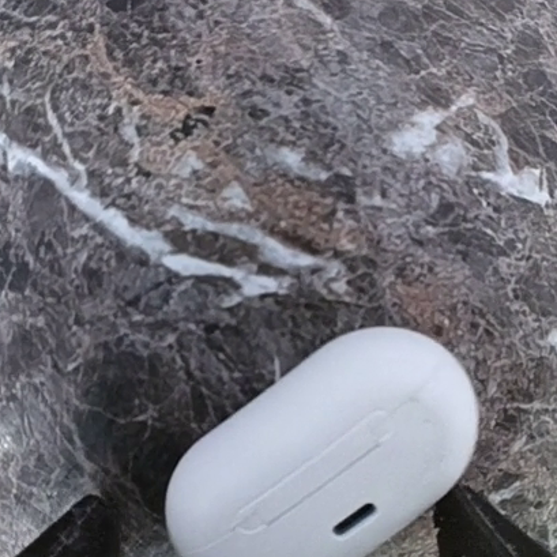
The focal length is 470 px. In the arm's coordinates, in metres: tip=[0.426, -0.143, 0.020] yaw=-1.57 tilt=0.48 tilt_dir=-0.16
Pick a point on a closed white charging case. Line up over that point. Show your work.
Closed white charging case: at (322, 467)
Spot straight below the gripper: (279, 520)
Offset right in the image ≈ 0.006 m
Offset up in the image ≈ 0.019 m
Image right, in the arm's axes = (cos(yaw), sin(yaw)) = (cos(-1.57), sin(-1.57)) = (0.001, -1.000)
Image up, in the arm's axes = (-sin(yaw), cos(yaw)) = (1.000, 0.001)
Move = offset right × image right + offset up × image up = 0.006 × (0.001, -1.000) + 0.019 × (1.000, 0.001) = (0.019, -0.006) m
Target = tip + move = (0.426, -0.143) + (0.019, -0.006) = (0.445, -0.149) m
Distance to move = √(0.019² + (-0.006)²) = 0.01992 m
Lined up already (within 0.02 m)? 0.01992 < 0.02, so yes
